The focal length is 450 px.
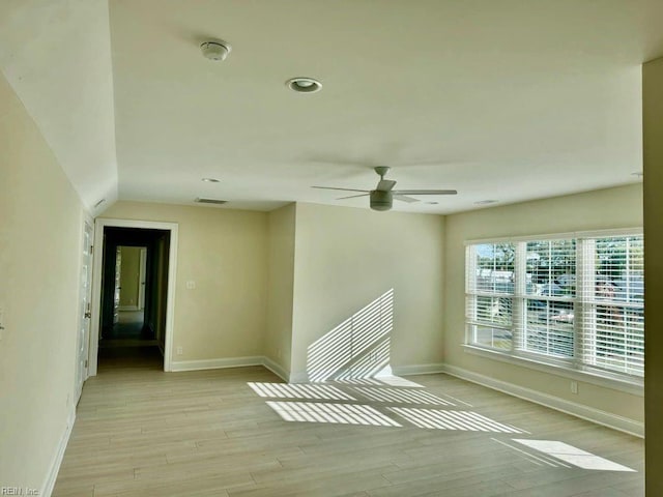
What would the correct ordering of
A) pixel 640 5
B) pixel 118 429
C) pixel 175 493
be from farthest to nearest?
pixel 118 429, pixel 175 493, pixel 640 5

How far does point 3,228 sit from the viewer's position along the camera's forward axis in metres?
1.66

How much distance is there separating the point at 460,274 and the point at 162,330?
5308 mm

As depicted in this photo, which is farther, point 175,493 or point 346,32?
point 175,493

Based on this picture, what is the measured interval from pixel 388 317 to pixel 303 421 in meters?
2.58

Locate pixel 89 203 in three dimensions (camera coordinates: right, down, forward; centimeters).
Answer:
(-255, -48, 475)

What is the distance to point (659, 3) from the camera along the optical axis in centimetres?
156

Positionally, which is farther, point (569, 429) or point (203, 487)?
point (569, 429)

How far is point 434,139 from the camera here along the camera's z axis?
10.5 feet

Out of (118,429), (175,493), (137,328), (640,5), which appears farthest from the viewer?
(137,328)

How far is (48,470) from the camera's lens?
2.98 meters

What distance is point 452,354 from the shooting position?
698 centimetres

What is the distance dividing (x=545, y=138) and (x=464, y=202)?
283 cm

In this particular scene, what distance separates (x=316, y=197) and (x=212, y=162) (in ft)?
6.58

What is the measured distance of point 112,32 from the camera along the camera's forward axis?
5.92 feet

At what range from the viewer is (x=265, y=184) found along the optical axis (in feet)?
16.6

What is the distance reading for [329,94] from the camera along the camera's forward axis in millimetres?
2449

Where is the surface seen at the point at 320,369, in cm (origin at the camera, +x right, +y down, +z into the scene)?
(-15, 170, 633)

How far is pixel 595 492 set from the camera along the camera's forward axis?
3246 mm

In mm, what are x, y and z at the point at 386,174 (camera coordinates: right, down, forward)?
(538, -719, 4371)

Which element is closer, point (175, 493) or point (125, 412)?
point (175, 493)

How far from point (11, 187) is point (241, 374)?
520 centimetres

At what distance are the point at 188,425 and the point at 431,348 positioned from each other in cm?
398
